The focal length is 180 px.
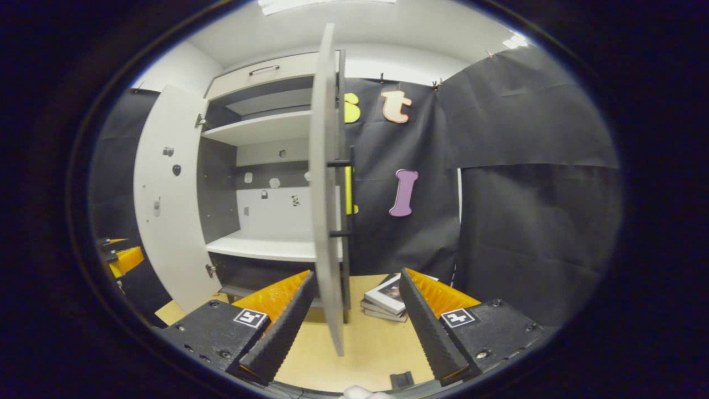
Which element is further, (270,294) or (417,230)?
(417,230)

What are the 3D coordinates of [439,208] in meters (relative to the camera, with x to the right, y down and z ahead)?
(0.505, 0.061, 0.969)

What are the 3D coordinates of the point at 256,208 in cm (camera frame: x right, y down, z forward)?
(-42.0, 4.4, 68.5)

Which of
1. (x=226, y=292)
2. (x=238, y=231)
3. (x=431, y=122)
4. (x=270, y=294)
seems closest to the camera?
(x=270, y=294)

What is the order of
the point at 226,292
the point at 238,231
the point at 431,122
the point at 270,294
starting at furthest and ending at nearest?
the point at 431,122 → the point at 238,231 → the point at 226,292 → the point at 270,294

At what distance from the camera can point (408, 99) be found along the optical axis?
0.91 metres

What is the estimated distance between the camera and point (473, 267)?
732 millimetres

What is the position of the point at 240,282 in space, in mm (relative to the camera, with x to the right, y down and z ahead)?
(-451, 368, 524)

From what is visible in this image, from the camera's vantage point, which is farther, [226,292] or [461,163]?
[461,163]

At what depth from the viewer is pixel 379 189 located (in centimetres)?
95.4

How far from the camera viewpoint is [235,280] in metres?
0.53

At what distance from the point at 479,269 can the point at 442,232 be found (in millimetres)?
356

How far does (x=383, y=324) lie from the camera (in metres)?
0.51

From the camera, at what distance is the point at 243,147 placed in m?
0.65

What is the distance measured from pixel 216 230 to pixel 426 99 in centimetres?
136.0

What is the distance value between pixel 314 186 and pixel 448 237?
3.361 ft

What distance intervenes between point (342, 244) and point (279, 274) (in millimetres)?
405

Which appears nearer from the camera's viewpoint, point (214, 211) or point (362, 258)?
point (214, 211)

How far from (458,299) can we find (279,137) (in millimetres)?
746

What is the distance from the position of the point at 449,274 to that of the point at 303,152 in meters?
1.20

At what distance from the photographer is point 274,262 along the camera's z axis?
0.72 m

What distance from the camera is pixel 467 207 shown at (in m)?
0.83

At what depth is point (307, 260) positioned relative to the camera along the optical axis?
42.5 centimetres
